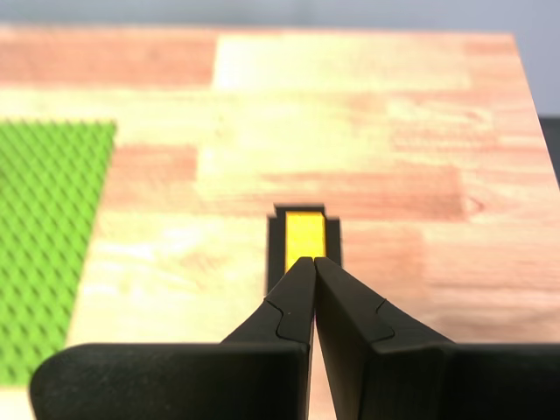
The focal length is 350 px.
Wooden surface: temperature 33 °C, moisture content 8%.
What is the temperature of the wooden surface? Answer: The wooden surface's temperature is 33 °C.
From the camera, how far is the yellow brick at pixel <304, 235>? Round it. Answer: About 33 cm from the camera.
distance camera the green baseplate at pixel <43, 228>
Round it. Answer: 33 cm from the camera.
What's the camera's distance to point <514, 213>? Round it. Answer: About 34 cm.
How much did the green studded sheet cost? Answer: Can't tell from the photo.
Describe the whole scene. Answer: A wooden surface made of light and reddish-brown strips fills most of the view, with a green studded sheet on the left. Near the middle is a yellow-orange block with black around it. Black gripper fingers reach in from the bottom edge.
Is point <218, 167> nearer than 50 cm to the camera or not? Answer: yes
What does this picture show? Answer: It shows a black gripper over a wooden surface, close to a yellow-orange block with black around it, with a green studded sheet to the left.
